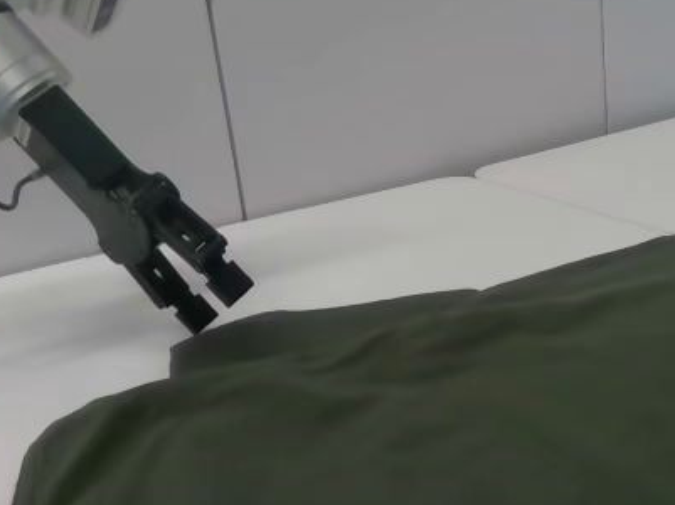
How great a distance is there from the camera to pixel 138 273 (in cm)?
60.0

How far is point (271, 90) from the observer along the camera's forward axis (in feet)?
2.774

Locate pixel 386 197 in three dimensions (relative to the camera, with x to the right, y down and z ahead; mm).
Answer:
(42, -47, 868)

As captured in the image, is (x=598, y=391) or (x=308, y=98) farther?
(x=308, y=98)

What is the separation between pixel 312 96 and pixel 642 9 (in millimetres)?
351

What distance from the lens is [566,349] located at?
493mm

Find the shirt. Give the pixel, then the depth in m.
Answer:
[578, 430], 0.418 m

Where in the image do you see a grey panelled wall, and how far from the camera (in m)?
(409, 7), 0.875 m

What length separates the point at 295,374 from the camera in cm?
51.0

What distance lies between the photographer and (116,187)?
0.574 metres

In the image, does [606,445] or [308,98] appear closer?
[606,445]

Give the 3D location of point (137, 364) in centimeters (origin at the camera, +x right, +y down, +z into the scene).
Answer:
(-11.2, 6.3, 58.5)

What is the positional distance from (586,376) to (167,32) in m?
0.475

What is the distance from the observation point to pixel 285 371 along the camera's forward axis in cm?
51.6

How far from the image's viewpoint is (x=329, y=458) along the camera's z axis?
42.5 centimetres

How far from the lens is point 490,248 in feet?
2.271

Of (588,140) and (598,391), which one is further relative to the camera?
(588,140)

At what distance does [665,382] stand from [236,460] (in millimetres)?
190

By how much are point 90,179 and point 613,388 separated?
29.9cm
